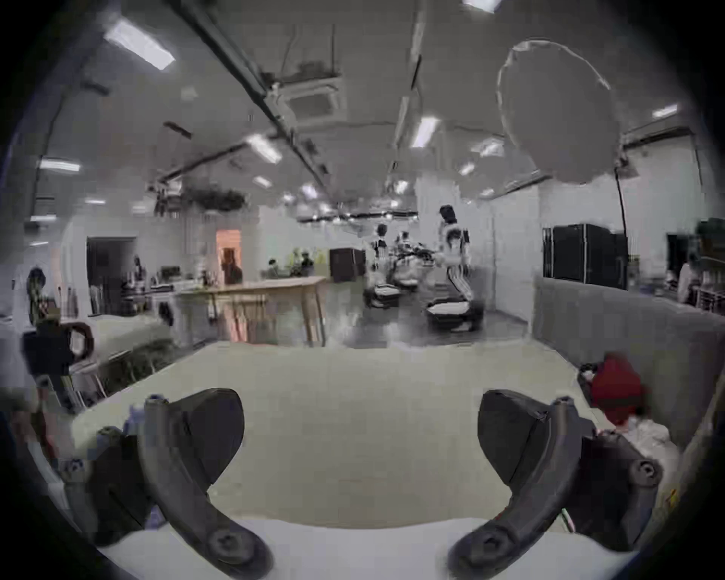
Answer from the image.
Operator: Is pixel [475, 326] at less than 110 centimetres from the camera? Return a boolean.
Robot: False
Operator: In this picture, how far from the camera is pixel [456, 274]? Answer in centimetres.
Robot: Its depth is about 246 centimetres.
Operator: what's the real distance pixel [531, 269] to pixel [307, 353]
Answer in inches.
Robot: Close to 108 inches.
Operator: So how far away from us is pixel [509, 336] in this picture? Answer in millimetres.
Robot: Depth: 2056 millimetres.
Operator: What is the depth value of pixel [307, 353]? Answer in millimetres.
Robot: I'd estimate 1128 millimetres.
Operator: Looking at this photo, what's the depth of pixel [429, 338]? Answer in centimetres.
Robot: Somewhere near 240 centimetres.
